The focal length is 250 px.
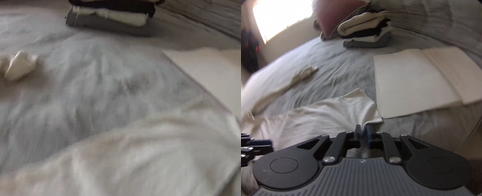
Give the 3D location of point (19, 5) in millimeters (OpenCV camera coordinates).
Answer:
(-336, -316, 723)

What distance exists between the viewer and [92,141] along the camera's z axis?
23.9cm

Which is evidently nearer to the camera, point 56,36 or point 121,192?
point 121,192

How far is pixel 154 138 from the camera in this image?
10.12 inches

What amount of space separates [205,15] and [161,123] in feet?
1.677

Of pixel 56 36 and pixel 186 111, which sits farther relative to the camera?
pixel 56 36

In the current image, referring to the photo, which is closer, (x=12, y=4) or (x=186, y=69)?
(x=186, y=69)

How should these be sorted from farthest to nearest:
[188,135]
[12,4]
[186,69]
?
1. [12,4]
2. [186,69]
3. [188,135]

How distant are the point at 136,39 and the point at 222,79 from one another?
0.215 metres

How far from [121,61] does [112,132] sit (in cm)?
18.9

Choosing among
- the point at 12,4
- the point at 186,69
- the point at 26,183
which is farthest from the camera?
the point at 12,4

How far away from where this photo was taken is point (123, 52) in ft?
1.491

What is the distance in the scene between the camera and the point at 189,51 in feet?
1.550

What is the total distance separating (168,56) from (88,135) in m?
0.253

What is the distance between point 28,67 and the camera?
13.43 inches

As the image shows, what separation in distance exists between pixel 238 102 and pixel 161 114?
13.3cm

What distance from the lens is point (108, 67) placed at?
15.43 inches

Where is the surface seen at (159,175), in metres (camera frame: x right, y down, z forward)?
(0.035, 0.070, 0.213)

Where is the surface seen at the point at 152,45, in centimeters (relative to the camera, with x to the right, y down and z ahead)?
(6.3, -11.2, 50.4)

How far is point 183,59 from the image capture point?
43.4 centimetres

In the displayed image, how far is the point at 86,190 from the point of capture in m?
0.190

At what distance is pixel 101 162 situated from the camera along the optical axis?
218 millimetres
